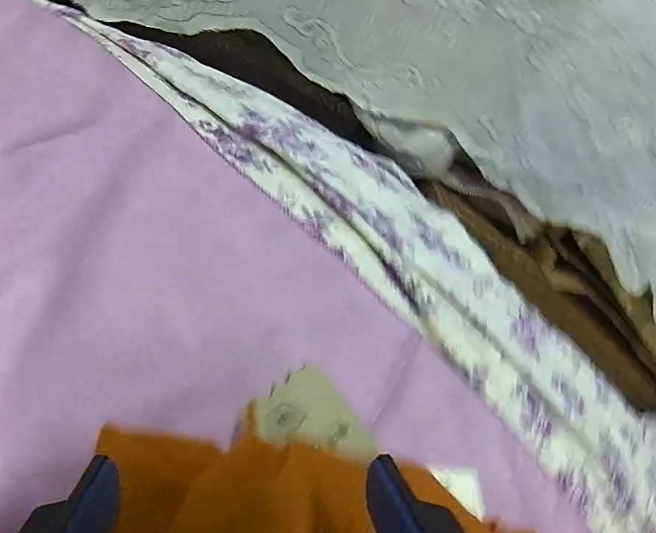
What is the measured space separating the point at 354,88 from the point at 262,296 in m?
0.311

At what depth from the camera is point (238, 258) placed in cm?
24.6

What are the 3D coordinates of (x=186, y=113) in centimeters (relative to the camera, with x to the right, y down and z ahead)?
(-10.2, -12.0, 31.8)

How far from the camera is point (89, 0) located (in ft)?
1.258

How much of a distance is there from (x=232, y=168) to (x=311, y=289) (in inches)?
4.03

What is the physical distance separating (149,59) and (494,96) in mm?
339

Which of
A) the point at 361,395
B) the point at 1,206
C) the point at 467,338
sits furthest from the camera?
the point at 467,338

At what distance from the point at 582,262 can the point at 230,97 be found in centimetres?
47.3

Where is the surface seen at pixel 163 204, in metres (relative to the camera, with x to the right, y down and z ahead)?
(-0.090, -0.037, 0.239)

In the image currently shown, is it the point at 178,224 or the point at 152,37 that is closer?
the point at 178,224

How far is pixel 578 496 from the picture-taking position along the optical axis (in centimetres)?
30.6

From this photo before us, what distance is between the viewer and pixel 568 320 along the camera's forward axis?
558 millimetres

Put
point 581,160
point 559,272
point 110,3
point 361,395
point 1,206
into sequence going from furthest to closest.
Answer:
point 559,272 → point 581,160 → point 110,3 → point 361,395 → point 1,206

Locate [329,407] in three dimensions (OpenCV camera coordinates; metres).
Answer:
(0.002, 0.068, 0.212)

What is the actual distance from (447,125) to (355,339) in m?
0.310

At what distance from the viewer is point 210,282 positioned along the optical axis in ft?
0.734

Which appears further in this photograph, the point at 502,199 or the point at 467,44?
the point at 502,199

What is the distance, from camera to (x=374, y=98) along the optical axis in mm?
460

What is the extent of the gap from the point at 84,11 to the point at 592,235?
642 millimetres

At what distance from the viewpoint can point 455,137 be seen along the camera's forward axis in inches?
18.66

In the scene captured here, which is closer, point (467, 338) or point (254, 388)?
point (254, 388)

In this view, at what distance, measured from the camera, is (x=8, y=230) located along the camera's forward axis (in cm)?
16.6

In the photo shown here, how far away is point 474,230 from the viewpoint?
0.498 m
